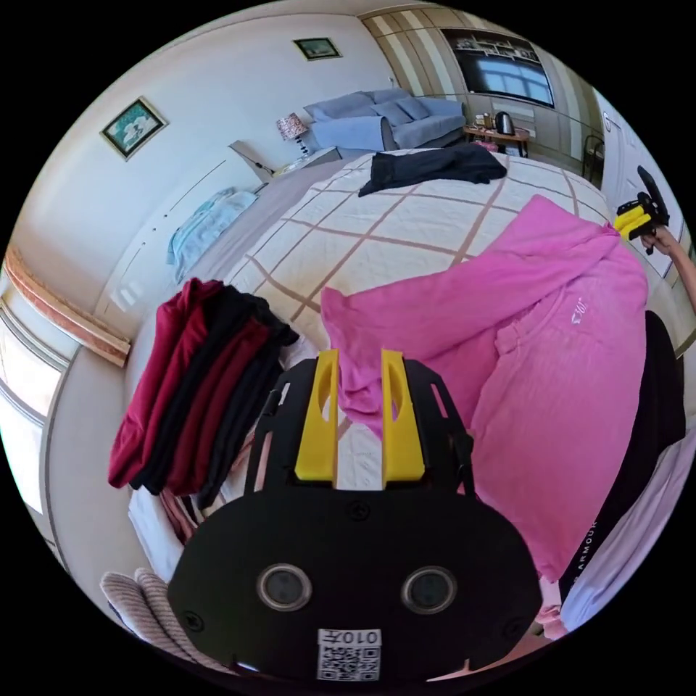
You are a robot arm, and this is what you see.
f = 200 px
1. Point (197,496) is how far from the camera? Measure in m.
0.203 meters
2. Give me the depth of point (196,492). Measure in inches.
7.8 inches
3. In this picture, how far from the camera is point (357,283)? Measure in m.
0.313 meters
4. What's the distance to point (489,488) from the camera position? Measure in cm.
12.8 centimeters
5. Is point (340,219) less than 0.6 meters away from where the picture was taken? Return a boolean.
true
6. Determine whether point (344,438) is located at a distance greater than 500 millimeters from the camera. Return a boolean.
false
